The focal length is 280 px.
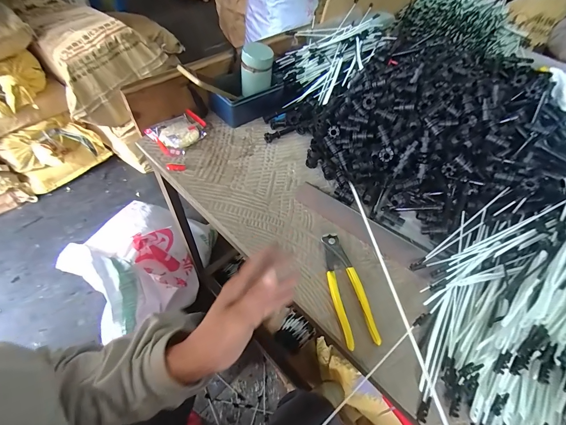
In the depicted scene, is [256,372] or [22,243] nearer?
[256,372]

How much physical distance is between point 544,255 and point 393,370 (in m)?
0.24

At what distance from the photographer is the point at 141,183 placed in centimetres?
167.3

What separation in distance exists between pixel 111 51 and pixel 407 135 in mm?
1439

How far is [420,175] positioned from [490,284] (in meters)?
0.21

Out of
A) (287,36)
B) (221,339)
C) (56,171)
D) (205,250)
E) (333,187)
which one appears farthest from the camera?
(56,171)

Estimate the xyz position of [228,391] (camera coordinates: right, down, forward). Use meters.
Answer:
(-0.193, 0.637, 1.013)

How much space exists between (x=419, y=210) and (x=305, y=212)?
199 millimetres

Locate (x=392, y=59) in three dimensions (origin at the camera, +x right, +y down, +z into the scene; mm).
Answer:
(254, -354, 660)

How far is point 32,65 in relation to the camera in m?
1.34

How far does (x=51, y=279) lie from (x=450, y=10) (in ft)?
6.13

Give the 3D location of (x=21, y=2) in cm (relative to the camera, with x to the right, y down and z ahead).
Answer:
(-148.3, -119.3, 161.5)

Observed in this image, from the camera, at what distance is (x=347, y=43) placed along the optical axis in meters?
0.66

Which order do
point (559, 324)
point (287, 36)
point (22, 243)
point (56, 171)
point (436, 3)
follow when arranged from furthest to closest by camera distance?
point (56, 171)
point (22, 243)
point (436, 3)
point (287, 36)
point (559, 324)

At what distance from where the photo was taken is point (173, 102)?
0.59 metres

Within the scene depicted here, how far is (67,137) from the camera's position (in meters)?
1.52

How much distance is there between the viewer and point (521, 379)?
0.32 m

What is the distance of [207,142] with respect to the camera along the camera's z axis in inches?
23.09

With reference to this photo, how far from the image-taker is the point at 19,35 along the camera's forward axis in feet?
4.04

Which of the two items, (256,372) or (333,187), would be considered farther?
(256,372)

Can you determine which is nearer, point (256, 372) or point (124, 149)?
point (256, 372)

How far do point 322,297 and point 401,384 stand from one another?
0.445 ft

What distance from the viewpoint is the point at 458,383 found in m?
0.33
